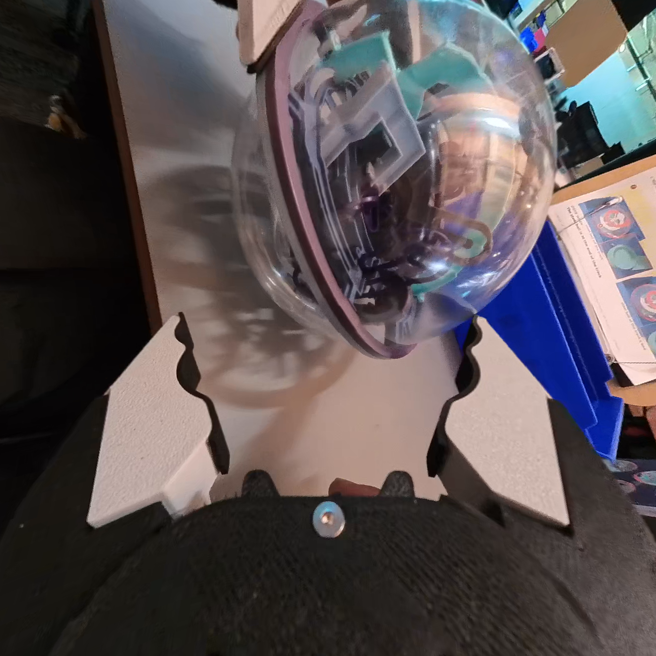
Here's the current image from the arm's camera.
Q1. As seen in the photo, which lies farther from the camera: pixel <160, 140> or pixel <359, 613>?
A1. pixel <160, 140>

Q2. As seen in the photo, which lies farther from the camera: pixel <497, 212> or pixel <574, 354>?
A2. pixel <574, 354>

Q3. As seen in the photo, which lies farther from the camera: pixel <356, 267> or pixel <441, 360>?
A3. pixel <441, 360>

